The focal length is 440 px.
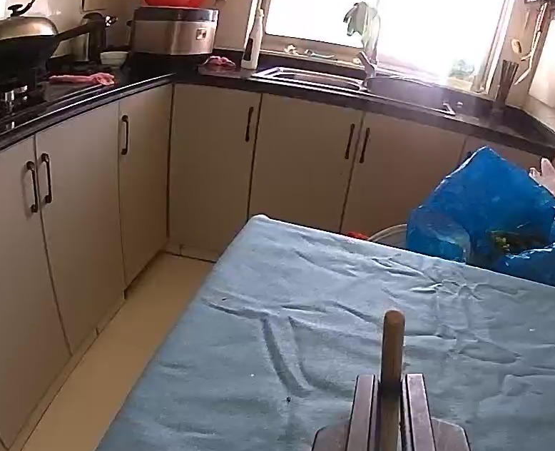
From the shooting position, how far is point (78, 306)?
4.132ft

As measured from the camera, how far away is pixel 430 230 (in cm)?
80.7

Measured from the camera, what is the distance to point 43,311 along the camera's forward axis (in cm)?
108.0

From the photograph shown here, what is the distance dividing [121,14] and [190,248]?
115.8cm

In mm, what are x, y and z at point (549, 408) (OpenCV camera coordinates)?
(282, 195, 370)

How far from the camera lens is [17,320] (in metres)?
0.96

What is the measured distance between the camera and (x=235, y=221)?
1.77 meters

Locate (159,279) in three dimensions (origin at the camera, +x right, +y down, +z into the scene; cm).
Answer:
(-49.3, 20.7, 175.9)

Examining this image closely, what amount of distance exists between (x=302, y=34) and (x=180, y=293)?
133.4cm

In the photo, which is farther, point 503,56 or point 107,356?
point 503,56

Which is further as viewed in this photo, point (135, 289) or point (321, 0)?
point (321, 0)

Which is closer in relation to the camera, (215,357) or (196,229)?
(215,357)

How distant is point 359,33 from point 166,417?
1.71m

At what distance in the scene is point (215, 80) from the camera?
1.56 m

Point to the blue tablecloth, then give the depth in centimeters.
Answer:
(267, 368), 40.7 centimeters

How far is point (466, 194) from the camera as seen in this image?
825mm

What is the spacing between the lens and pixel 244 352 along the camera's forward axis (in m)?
0.42

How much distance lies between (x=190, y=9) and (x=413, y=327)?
1417 mm

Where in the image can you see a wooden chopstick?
(394, 340)
